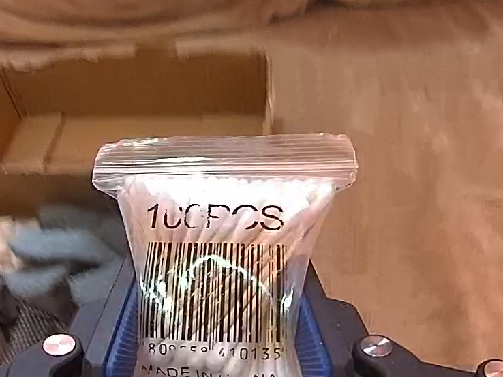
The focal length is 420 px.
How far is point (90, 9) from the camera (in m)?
0.47
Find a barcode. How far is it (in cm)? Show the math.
Pixel: (212, 292)
Edge pixels: (142, 289), (283, 294)
Apparent size = √((283 − 142)² + (294 − 289)²) = 141 px
True size ≈ 3.6 cm
Depth = focal length × true size / apparent size = 420 × 3.6 / 141 = 10.7 cm
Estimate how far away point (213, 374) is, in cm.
9.6
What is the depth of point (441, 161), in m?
0.31
